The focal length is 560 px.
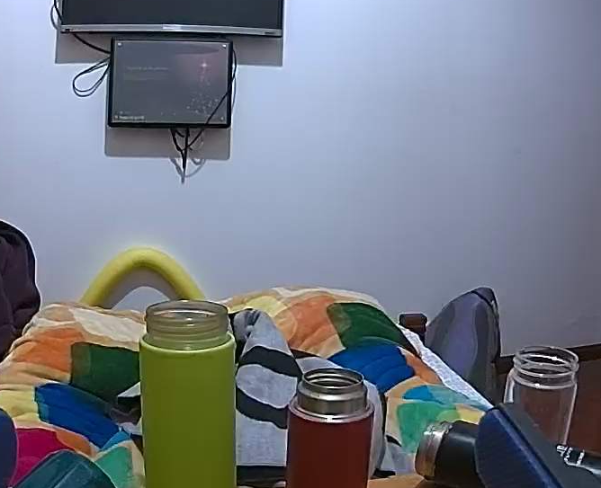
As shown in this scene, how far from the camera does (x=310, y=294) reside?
118.2 centimetres

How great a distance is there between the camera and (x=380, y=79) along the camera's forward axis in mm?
1937

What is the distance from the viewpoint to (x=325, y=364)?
0.763 metres

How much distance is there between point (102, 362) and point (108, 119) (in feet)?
3.459

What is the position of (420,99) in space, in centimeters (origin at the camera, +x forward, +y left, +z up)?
(198.7, -45.4, 53.8)

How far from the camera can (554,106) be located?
7.049 feet

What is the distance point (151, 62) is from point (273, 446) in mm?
1432

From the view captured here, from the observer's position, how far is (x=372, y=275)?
206.0cm

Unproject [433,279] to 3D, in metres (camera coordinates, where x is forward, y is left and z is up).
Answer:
(2.127, -0.522, -0.135)

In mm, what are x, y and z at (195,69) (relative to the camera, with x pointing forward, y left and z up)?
(1709, 332, 568)

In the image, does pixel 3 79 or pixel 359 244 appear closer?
pixel 3 79

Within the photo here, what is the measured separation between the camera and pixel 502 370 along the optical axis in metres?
2.292

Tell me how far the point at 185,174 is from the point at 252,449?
1.387 meters

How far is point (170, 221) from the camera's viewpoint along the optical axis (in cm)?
184.3

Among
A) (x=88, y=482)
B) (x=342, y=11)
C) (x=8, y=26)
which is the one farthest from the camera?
(x=342, y=11)

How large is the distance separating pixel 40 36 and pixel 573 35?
7.095ft

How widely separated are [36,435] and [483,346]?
162.0 centimetres

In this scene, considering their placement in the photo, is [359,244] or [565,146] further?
[565,146]

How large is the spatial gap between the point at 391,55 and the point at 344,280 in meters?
0.851

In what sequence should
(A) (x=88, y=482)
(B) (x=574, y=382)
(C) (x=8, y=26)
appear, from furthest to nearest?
(C) (x=8, y=26), (B) (x=574, y=382), (A) (x=88, y=482)

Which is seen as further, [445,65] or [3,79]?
[445,65]

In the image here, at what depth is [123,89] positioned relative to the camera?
1665 millimetres

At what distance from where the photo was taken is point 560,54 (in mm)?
2118
